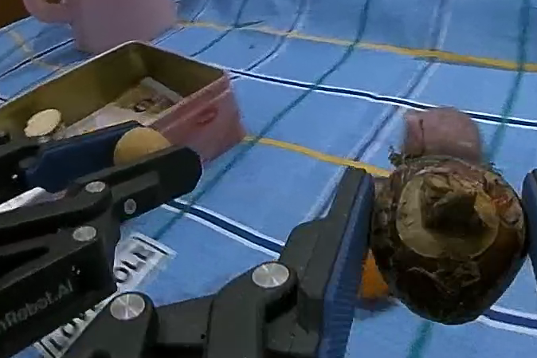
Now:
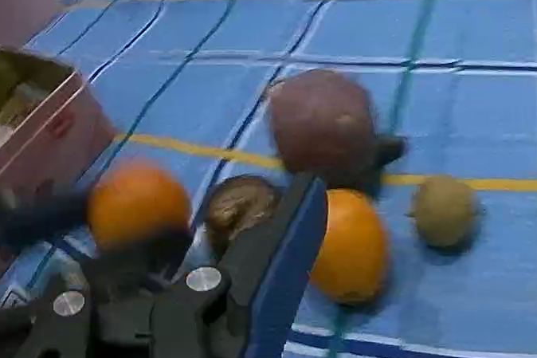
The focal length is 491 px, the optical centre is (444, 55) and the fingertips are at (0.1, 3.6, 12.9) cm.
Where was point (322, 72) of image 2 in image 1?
[449, 109]
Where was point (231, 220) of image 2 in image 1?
[392, 213]
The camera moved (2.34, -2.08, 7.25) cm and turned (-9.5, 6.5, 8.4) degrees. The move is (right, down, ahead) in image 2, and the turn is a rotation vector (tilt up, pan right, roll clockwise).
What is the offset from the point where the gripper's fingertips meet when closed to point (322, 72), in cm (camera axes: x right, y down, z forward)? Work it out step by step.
Match in image 1: (449, 109)
Lens distortion: small
Without the rotation = (449, 109) rotated by (9.5, -6.5, -8.4) degrees = (395, 30)
Parallax in x = 395 - 322 = 73 px
Pixels from centre = 395 - 444 = -49 px
Depth = (focal length × move right - pixels from centre × move ahead) / parallax = (491 × 2.34 - (-49) × 7.25) / 73 = (1148.94 - (-355.25)) / 73 = 1504.19 / 73 = 20.6 cm
Right of the camera = (x - centre x) × depth / focal length = (322 - 444) × 20.6 / 491 = -5.1 cm
Down from the camera = (y - centre y) × depth / focal length = (72 - 55) × 20.6 / 491 = 0.7 cm
From the fingertips = (right, down, depth) - fingertips = (-5.1, 0.7, 20.6) - (0.1, 3.6, 12.9) = (-5.2, -2.9, 7.7) cm
If I closed now, would that point be between the fingertips? no
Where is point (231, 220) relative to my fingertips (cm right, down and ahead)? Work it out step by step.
Match in image 1: (392, 213)
Lens distortion: too large to triangulate
Depth by eye ≈ 16.3 cm
Right of the camera ≈ -7.9 cm
Down from the camera ≈ 6.1 cm
From the fingertips = (right, down, depth) - fingertips = (-7.9, 6.1, 16.3) - (0.1, 3.6, 12.9) = (-8.0, 2.5, 3.4) cm
If I closed now, would that point be between the fingertips? no
